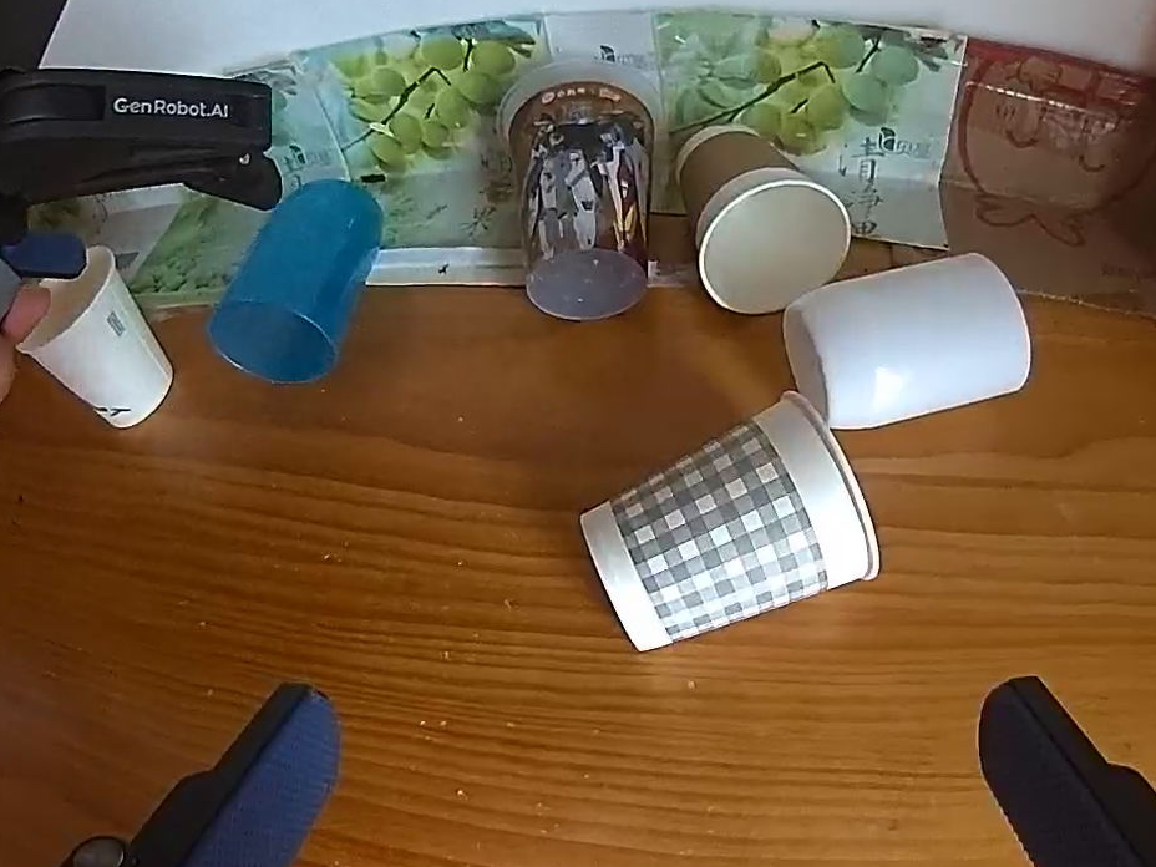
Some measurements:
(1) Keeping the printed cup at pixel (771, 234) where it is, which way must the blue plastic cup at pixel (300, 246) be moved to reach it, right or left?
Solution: Right
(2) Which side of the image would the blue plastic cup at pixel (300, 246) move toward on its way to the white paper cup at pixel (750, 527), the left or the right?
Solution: Right
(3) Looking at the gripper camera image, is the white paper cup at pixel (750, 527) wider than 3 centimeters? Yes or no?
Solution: Yes
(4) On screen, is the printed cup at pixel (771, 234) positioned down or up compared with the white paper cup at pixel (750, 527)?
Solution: Up
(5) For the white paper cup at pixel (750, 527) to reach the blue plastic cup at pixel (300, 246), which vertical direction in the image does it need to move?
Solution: Up
